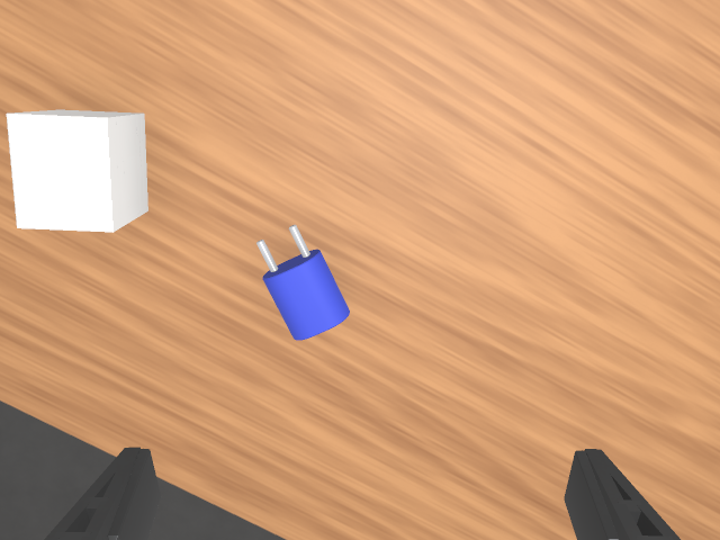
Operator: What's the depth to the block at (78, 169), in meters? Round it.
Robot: 0.29 metres
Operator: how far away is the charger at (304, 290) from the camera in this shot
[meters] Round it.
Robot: 0.34 metres
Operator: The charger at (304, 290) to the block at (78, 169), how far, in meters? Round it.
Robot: 0.12 metres
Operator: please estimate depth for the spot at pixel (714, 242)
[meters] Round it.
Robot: 0.36 metres
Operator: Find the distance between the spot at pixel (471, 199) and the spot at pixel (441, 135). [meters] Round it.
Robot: 0.04 metres
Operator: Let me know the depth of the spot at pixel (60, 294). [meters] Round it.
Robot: 0.36 metres
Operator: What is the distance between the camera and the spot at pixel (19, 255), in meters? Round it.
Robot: 0.36 metres
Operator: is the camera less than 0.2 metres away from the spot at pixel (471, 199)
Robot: no
